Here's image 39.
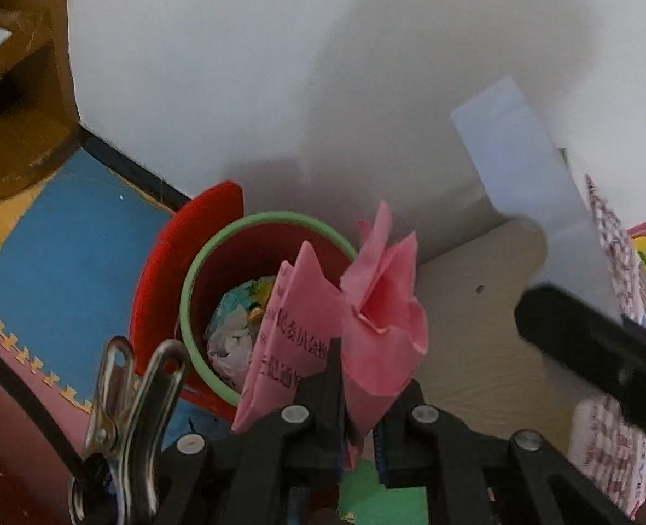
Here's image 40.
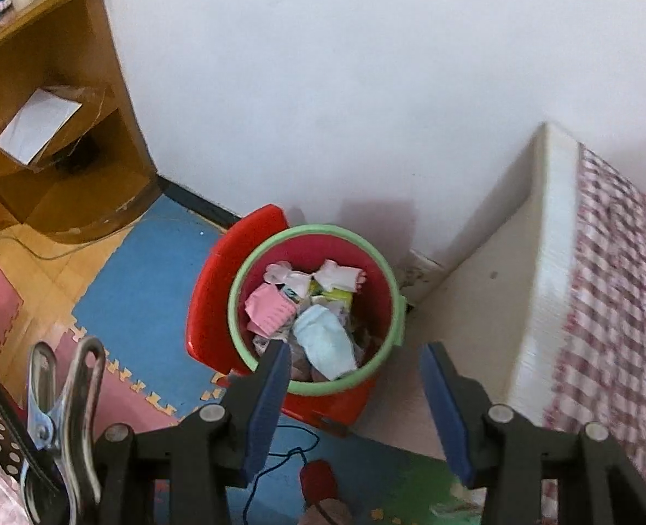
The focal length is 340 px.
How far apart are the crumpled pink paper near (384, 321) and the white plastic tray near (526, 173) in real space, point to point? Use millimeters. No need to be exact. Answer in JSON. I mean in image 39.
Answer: {"result_mm": 64}
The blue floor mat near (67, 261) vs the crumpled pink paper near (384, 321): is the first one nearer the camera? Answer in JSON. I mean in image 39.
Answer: {"result": false}
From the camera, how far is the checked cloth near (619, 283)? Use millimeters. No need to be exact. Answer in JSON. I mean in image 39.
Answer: {"result_mm": 266}
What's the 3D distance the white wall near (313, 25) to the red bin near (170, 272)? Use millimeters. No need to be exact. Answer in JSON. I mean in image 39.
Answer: {"result_mm": 339}
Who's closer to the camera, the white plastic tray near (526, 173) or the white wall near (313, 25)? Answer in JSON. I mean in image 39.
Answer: {"result": "white plastic tray"}
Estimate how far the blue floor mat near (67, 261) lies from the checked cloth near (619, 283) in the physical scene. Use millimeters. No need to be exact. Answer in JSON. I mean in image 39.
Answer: {"result_mm": 1099}
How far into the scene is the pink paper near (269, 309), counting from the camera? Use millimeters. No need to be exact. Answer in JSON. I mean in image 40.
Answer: {"result_mm": 511}
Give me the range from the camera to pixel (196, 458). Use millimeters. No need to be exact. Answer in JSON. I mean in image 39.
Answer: {"result_mm": 64}
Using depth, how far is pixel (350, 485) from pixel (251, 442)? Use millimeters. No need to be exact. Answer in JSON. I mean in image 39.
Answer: {"result_mm": 960}
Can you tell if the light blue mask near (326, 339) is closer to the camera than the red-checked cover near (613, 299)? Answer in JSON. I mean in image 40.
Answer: {"result": false}
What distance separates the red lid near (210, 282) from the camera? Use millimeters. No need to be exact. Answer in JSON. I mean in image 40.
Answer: {"result_mm": 475}
